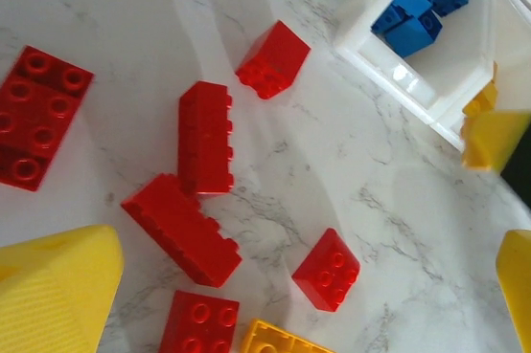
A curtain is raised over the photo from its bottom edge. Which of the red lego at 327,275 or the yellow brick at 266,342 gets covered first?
the yellow brick
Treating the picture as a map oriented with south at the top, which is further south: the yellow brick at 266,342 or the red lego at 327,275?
the red lego
